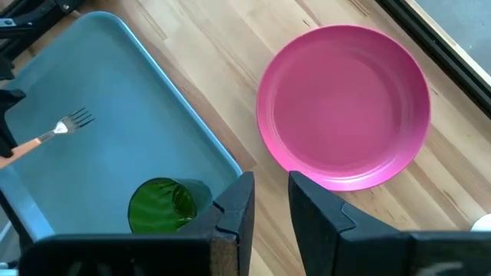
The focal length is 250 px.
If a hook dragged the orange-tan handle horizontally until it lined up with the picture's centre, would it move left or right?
Right.
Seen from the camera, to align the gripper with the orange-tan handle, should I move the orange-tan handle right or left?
Right.
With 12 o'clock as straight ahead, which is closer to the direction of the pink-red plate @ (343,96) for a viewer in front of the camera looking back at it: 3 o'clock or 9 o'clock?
9 o'clock.
